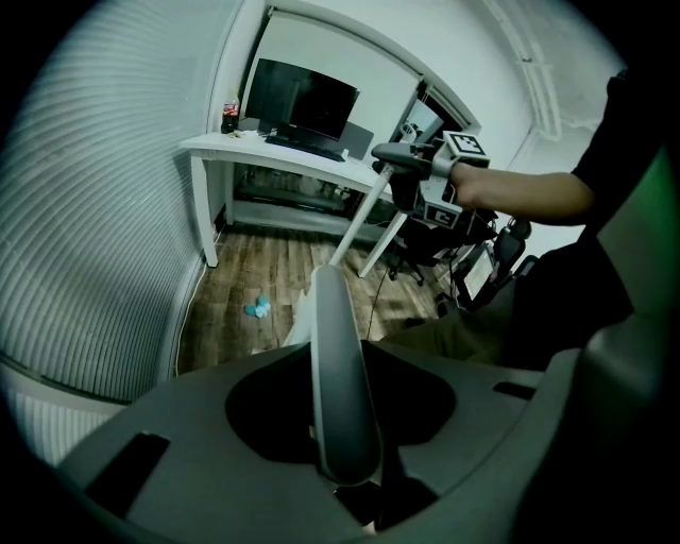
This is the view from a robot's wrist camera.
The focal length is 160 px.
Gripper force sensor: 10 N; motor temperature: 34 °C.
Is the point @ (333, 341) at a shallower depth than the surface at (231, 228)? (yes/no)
Yes
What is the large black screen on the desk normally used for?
Displaying output from a computer.
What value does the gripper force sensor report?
10 N.
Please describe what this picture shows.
A fisheye view of a room with a wooden floor shows a white desk holding a monitor and a bottle, a crumpled blue item on the floor, and a person at the right whose hand is at a device bearing black-and-white square markers.
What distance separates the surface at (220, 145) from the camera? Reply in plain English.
The distance between the camera and the surface at (220, 145) comes out to 44.9 centimeters.
